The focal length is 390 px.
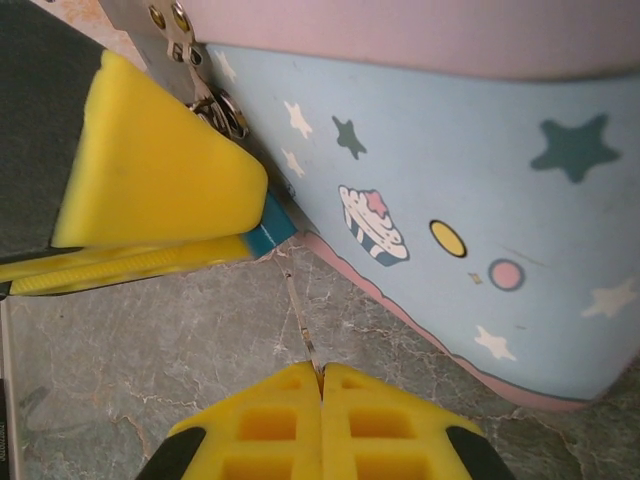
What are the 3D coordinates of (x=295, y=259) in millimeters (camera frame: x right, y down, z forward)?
(-14, 11, 198)

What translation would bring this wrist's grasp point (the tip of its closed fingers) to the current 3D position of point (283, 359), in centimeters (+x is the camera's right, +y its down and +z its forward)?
(-1.9, 2.0, 8.4)

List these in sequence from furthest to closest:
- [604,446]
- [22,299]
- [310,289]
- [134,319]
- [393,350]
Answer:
[22,299]
[134,319]
[310,289]
[393,350]
[604,446]

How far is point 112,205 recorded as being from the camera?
2.55 inches

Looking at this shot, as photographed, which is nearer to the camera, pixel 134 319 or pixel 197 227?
pixel 197 227

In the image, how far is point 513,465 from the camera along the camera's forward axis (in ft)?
0.360

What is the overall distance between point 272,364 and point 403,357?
6.7 centimetres

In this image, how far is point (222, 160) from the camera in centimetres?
8.0

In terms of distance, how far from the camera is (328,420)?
0.217ft

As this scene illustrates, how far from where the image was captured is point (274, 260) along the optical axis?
0.207m

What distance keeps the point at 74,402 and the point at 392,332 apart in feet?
0.871

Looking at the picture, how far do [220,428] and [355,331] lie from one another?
100 millimetres

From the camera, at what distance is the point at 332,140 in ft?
0.203

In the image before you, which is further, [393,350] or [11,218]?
[393,350]

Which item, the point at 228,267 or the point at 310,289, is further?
the point at 228,267

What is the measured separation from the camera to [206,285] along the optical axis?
23.8 cm

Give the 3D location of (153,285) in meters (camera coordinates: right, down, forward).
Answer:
(-0.122, 0.035, 0.278)

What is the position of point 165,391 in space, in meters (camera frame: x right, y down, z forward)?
(-0.091, 0.088, 0.222)

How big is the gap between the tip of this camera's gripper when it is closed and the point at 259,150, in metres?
0.058

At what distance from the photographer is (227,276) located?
228 mm

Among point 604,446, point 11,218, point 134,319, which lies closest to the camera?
point 11,218

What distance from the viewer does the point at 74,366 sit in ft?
1.010

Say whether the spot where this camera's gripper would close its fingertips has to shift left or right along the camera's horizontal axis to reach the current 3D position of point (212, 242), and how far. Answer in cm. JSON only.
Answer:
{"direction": "left", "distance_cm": 2.7}

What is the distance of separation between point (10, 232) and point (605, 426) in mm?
138

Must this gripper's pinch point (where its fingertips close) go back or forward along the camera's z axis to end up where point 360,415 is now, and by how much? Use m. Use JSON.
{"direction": "back", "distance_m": 0.022}

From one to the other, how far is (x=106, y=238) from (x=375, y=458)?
0.055m
